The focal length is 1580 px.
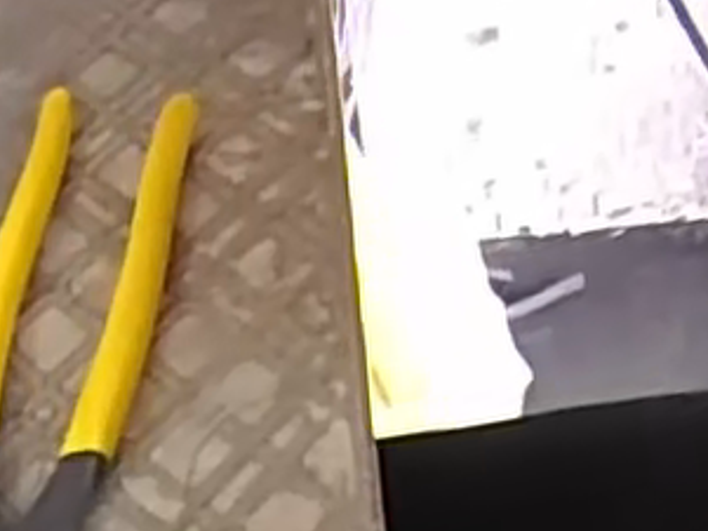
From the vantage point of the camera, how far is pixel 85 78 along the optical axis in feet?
1.443

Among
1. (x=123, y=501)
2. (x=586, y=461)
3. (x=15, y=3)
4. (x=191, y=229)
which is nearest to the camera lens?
(x=123, y=501)

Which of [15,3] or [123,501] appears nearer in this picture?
[123,501]

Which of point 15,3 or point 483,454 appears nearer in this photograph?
point 15,3

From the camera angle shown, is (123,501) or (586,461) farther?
(586,461)

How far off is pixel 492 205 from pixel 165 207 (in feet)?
3.052

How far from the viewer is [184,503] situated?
364 millimetres

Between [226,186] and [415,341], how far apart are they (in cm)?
102.8

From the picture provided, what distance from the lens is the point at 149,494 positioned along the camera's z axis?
0.366 meters

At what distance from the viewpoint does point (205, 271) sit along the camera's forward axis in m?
0.400

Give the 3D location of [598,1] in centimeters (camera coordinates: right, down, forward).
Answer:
(17.3, -18.8, 112.5)

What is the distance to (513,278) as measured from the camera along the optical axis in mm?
1318

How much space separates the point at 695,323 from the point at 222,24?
2.982ft

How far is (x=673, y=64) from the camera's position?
1.184m

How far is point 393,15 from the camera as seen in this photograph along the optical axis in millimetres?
1132

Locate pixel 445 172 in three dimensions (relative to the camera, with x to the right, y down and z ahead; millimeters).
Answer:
(74, -76, 1290)

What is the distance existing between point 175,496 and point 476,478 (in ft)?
0.714

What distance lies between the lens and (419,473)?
56.6cm

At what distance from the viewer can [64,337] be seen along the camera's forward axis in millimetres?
393

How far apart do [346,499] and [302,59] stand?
13.3 cm

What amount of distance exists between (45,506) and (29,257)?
0.070 metres

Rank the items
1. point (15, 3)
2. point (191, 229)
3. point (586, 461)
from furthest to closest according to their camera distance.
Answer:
point (586, 461) > point (15, 3) > point (191, 229)

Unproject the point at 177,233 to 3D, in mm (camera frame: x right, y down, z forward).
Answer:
(-46, -8, 408)
